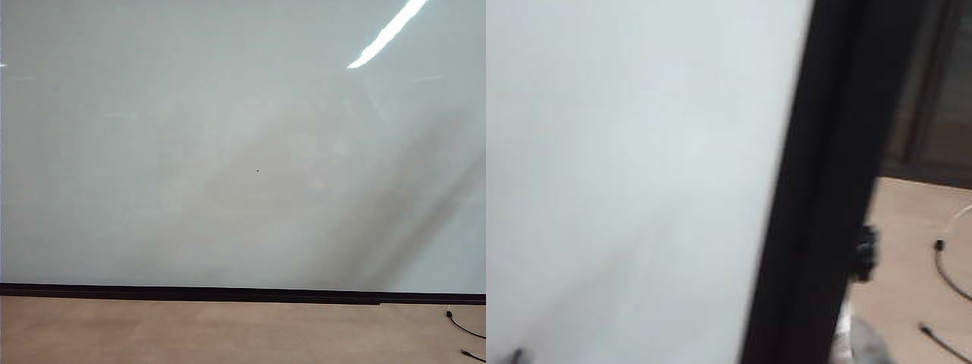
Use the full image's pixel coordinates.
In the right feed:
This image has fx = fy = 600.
Does the end effector need a leftward or rightward shift to align with the whiteboard at <561, 70>? Answer in a sentence. Answer: Measured against the claw, the whiteboard at <561, 70> lies left.
Would the hand remain short of the whiteboard at <561, 70> following a 30 centimeters forward move along its axis? (yes/no) Answer: No
